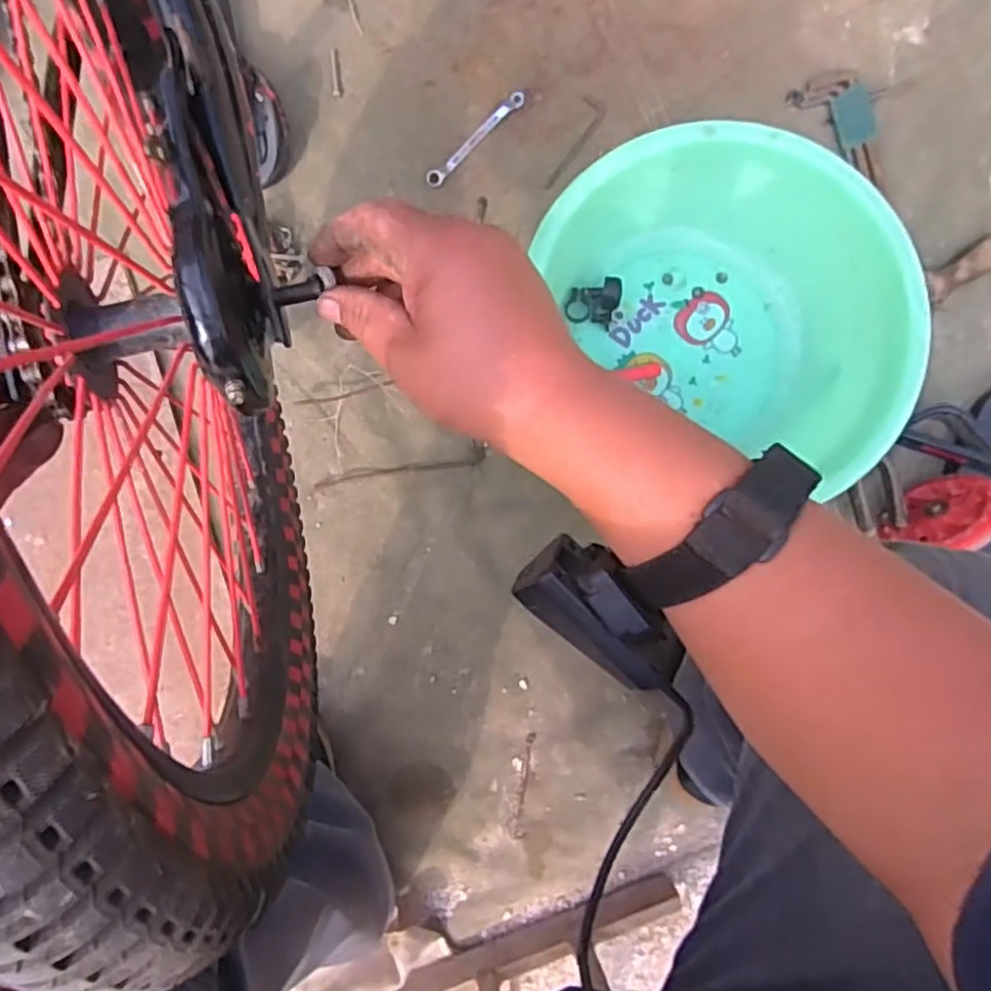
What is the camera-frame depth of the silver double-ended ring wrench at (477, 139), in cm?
77.4
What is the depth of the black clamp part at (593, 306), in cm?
75.7
